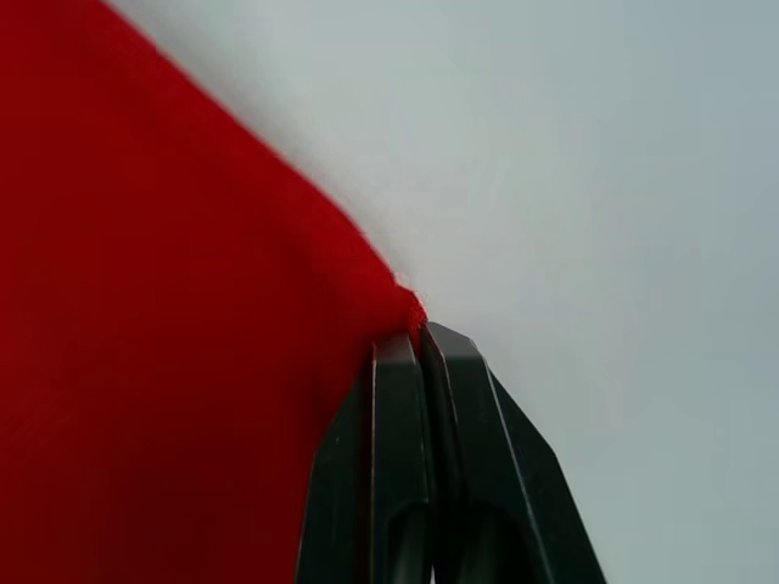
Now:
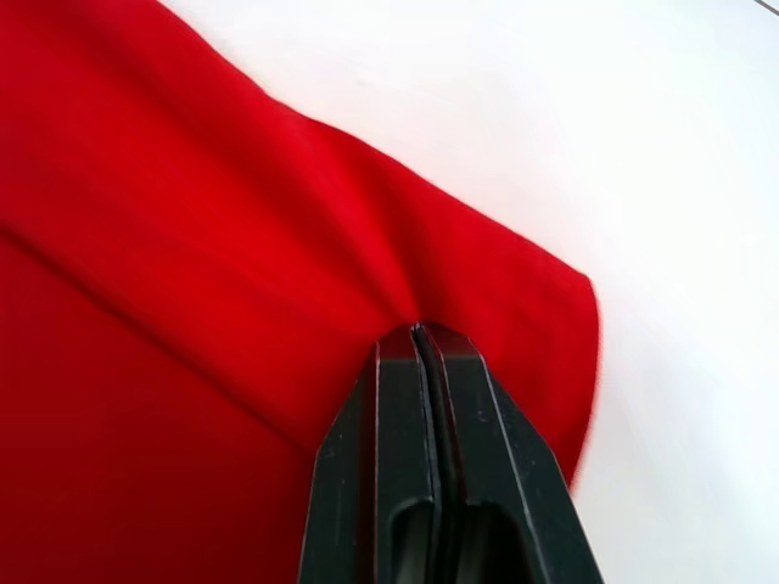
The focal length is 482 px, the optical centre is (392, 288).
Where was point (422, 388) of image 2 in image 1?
on the gripper
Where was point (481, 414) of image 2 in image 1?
on the gripper
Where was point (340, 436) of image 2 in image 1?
on the gripper
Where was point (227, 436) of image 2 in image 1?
out of view
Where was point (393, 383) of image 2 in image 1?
on the gripper
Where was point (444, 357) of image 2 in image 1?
on the gripper
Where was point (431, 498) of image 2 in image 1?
on the gripper
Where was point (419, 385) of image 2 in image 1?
on the gripper
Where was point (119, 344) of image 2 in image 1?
out of view
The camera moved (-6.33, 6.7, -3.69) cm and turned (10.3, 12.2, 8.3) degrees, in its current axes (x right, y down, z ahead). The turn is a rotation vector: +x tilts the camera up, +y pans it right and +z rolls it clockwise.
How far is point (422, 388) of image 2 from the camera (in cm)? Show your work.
Same point in image 1: it moves with the camera, so can't triangulate
Depth ≈ 7.1 cm
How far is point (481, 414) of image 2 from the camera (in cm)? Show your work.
Same point in image 1: it moves with the camera, so can't triangulate
Depth ≈ 6.5 cm
